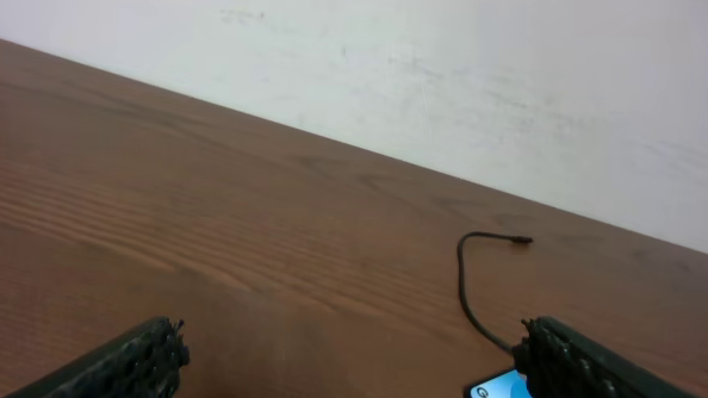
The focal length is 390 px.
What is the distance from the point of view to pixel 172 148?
45.8cm

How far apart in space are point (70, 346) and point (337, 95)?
0.449m

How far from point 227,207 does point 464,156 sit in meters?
0.388

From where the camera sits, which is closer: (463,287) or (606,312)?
(463,287)

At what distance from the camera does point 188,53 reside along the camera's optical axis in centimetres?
55.7

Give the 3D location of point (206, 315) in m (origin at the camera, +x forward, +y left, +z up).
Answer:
(0.284, 0.109, -0.086)

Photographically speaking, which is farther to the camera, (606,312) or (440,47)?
(440,47)

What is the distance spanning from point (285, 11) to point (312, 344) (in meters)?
0.438

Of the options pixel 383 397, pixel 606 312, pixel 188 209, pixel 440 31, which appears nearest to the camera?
pixel 383 397

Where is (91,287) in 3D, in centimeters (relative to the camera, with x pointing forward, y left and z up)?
(27.4, 19.0, -6.4)

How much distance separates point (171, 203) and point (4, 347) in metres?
0.177

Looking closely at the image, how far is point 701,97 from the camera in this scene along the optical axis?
566mm

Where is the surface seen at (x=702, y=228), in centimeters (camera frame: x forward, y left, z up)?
(67.8, -61.0, -5.1)

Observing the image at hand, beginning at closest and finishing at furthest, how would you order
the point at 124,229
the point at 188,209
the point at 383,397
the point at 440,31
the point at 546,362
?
the point at 546,362 → the point at 383,397 → the point at 124,229 → the point at 188,209 → the point at 440,31

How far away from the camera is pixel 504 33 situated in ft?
1.734

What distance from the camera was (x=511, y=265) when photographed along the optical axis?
0.467 meters

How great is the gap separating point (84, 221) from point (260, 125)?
30.4 centimetres

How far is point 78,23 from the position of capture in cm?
54.3

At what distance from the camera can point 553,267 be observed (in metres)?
0.492

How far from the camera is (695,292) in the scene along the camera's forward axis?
55.2cm

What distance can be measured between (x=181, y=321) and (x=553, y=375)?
0.255m

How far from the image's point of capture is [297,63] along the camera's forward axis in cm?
55.8

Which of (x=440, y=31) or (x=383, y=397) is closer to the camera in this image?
(x=383, y=397)
